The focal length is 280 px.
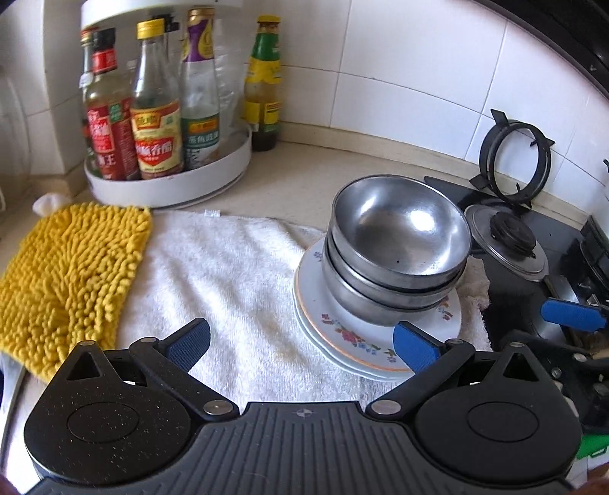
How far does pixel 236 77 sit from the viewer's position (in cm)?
36.1

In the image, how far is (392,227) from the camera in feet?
0.774

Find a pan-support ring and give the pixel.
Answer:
(513, 160)

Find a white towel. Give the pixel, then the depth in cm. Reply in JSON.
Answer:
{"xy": [213, 289], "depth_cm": 27.4}

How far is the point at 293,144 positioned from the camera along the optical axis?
56.4 cm

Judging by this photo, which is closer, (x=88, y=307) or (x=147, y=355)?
(x=147, y=355)

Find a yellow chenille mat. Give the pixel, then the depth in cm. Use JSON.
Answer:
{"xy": [72, 273], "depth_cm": 24.4}

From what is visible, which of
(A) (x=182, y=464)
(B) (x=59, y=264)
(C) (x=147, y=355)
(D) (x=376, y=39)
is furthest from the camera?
(D) (x=376, y=39)

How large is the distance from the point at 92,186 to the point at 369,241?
1.293 ft

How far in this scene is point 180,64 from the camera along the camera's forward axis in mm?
271

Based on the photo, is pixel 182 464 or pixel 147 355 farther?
pixel 147 355

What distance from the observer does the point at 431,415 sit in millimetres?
54

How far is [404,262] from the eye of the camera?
219 millimetres

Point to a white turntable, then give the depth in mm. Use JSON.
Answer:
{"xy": [171, 183], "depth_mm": 330}

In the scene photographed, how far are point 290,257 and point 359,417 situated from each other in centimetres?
25.6

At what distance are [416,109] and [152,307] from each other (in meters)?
0.583

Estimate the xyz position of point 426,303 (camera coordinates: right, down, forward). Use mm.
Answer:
(90, 34, 191)

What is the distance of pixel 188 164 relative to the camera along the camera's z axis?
1.199ft

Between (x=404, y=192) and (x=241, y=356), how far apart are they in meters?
0.200

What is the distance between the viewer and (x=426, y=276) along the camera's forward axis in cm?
17.2

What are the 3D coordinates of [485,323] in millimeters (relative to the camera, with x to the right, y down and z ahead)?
(216, 80, 279)
